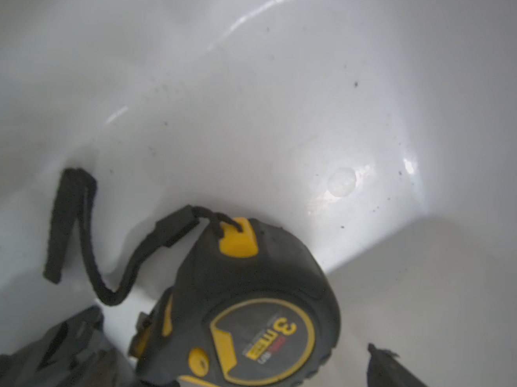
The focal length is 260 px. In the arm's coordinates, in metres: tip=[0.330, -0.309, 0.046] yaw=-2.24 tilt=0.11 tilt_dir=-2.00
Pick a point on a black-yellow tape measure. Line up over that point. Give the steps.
Black-yellow tape measure: at (253, 317)
Going straight down, the gripper lands at: (232, 358)
Error right in the image ≈ 0.006 m
Error up in the image ≈ 0.023 m
Image right, in the arm's axes = (cos(yaw), sin(yaw)) = (cos(-2.24), sin(-2.24)) = (-0.620, -0.784)
Image up, in the arm's axes = (-sin(yaw), cos(yaw)) = (0.784, -0.620)
Move = error right · image right + error up · image up = 0.006 · (-0.620, -0.784) + 0.023 · (0.784, -0.620) = (0.014, -0.019) m
Target = tip + move = (0.330, -0.309) + (0.014, -0.019) = (0.344, -0.328) m
Distance to move = √(0.014² + (-0.019)²) = 0.024 m
Lined up before the move (within 0.02 m)? 0.024 ≥ 0.02, so no
